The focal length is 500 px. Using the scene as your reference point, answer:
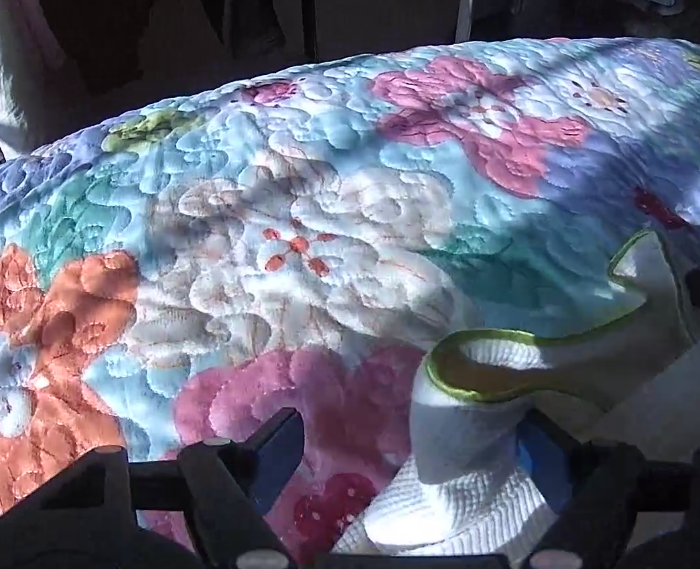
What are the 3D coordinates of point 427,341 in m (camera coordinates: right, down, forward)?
(0.032, 0.023, 0.203)

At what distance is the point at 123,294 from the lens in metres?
0.220

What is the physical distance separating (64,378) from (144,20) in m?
0.487

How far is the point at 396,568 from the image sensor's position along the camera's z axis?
59 mm

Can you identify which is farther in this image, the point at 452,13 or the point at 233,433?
the point at 452,13

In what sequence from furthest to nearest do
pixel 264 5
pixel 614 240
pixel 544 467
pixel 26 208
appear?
pixel 264 5 > pixel 26 208 > pixel 614 240 > pixel 544 467

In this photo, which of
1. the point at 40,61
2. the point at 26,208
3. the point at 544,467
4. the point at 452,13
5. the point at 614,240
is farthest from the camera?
the point at 452,13

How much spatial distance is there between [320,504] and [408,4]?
2.491 ft

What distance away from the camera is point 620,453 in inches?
3.41

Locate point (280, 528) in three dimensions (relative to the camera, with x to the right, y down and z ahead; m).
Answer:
(-0.025, 0.081, 0.152)

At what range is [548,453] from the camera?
10.5 centimetres

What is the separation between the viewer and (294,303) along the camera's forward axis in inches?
8.45

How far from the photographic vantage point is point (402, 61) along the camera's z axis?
0.376 metres

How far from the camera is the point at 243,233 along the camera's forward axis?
242 millimetres

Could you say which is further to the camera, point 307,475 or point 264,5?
point 264,5

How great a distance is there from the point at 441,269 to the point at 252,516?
0.172 meters

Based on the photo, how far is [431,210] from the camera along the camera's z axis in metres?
0.255

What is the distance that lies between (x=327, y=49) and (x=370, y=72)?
39.4 centimetres

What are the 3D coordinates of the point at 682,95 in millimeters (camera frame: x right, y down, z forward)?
(305, -183, 368)

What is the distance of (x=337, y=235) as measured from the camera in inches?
9.57

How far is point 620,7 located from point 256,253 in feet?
3.107

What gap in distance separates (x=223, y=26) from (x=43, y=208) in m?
0.388

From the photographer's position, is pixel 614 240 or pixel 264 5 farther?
pixel 264 5
